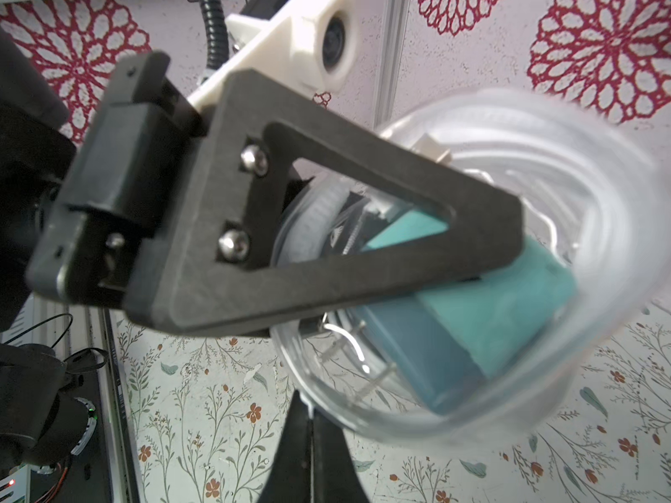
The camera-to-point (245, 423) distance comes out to 34.0cm.
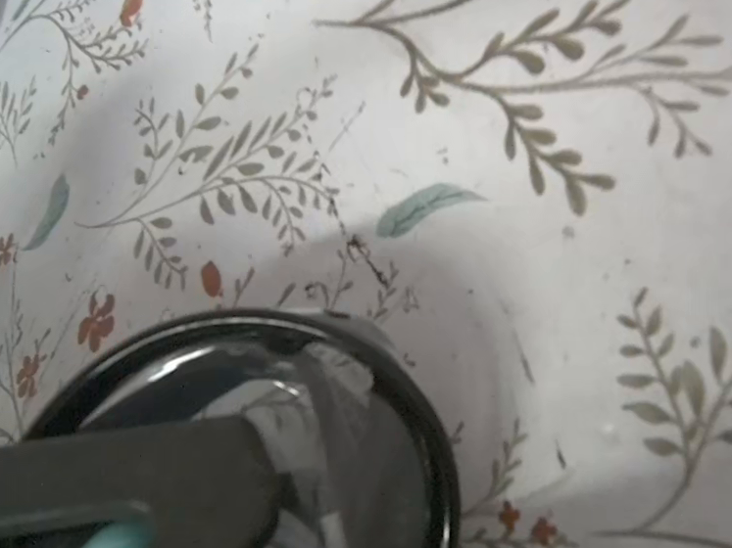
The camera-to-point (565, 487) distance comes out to 9.9cm.
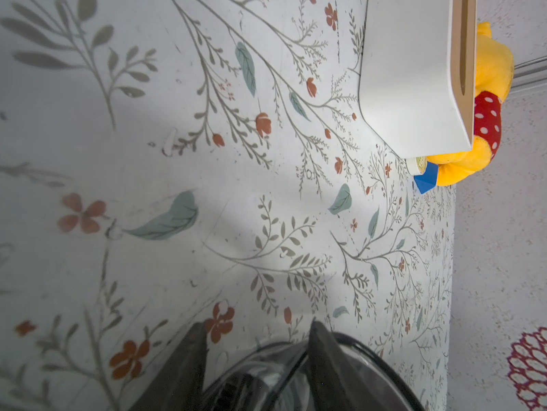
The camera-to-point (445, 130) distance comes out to 21.0cm.
